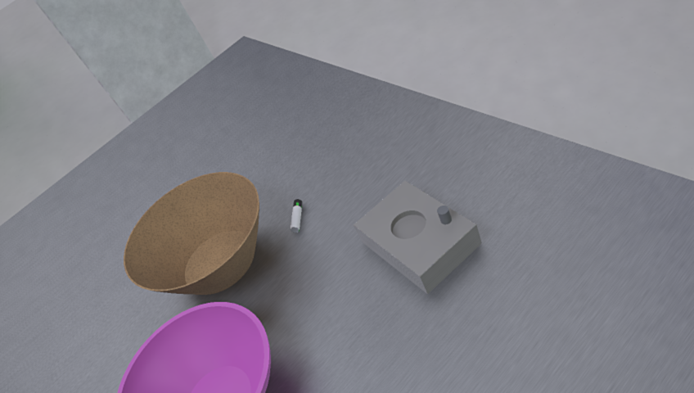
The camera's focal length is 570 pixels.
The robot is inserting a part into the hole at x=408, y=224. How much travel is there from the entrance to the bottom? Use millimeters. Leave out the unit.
7
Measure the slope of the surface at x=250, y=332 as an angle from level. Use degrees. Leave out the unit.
57
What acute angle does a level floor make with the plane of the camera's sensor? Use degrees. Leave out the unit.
48
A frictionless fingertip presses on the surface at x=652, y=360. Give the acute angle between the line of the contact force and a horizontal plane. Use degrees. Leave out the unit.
90
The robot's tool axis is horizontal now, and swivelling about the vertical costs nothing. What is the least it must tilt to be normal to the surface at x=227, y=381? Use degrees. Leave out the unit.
90
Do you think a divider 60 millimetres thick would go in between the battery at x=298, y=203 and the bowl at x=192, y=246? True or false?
false
